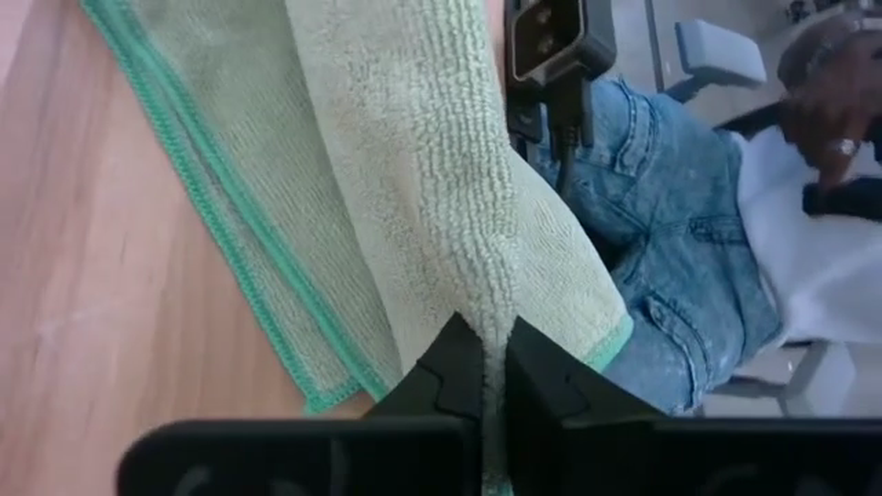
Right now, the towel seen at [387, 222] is 1.9 inches from the gripper tips.
